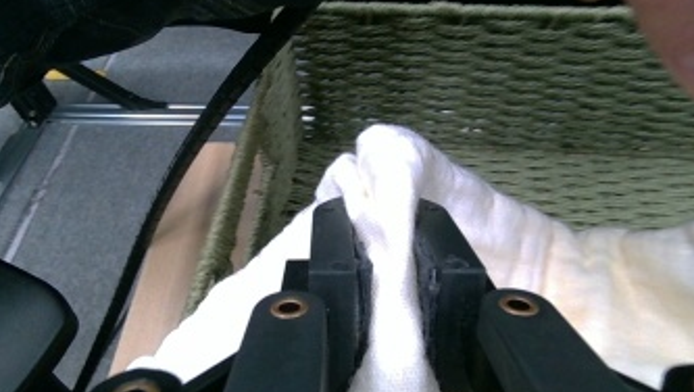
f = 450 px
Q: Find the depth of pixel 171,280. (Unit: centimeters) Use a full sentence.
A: In this image, the depth of pixel 171,280 is roughly 29.7 centimetres.
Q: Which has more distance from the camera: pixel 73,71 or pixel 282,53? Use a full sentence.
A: Between pixel 282,53 and pixel 73,71, the object deeper in the scene is pixel 73,71.
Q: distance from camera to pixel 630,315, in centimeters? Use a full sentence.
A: The range from the camera to pixel 630,315 is 22.4 centimetres.
